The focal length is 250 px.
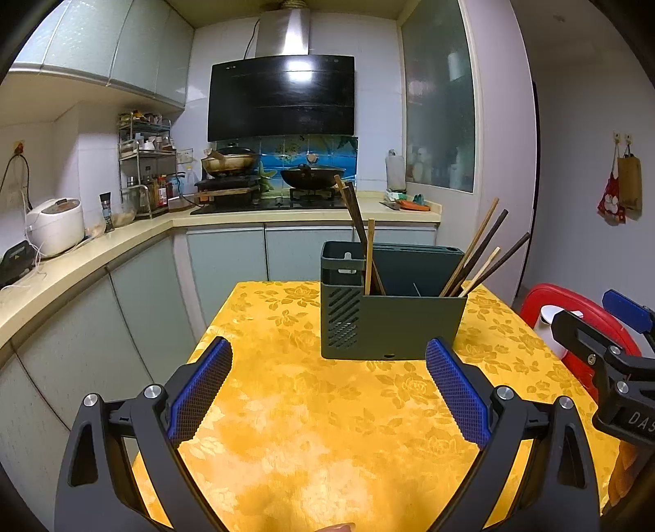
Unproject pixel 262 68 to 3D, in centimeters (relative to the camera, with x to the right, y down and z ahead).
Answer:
(-36.9, -115.3, 105.7)

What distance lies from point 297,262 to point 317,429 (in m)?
0.853

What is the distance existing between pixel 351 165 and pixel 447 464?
1.521 metres

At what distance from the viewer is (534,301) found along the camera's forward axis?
2.078 ft

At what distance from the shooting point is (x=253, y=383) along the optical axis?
12.51 inches

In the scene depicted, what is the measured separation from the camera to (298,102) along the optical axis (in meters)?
1.166

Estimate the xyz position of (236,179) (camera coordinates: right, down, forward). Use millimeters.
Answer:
(-414, -418, 1044)

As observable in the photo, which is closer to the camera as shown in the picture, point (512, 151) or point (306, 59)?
point (512, 151)

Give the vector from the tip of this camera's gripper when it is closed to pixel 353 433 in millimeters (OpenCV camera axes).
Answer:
(30, 152, 116)

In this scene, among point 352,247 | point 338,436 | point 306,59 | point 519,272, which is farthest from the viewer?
point 306,59

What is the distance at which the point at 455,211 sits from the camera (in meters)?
0.891

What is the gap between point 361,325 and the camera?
0.342 metres

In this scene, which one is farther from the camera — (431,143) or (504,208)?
(431,143)

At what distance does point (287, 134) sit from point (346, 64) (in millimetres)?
562

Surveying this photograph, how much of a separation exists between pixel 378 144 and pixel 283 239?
90.4cm

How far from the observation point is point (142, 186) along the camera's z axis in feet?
3.111

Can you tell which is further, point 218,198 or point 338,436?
point 218,198

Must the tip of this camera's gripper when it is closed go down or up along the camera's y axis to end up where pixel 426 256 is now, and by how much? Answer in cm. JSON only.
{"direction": "up", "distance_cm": 5.6}

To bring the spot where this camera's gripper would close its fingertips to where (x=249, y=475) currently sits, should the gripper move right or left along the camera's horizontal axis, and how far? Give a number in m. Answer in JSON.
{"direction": "left", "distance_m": 0.080}

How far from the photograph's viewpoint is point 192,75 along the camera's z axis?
1109 mm

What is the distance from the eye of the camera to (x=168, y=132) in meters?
1.180

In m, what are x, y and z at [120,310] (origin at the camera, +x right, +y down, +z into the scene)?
(-0.676, 0.128, 0.612)

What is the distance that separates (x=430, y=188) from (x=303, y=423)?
1145 millimetres

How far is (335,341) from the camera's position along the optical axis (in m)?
0.360

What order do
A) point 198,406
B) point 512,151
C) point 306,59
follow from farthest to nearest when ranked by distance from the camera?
point 306,59
point 512,151
point 198,406

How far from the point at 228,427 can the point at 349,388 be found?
0.549 feet

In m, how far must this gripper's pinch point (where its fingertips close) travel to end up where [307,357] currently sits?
0.265
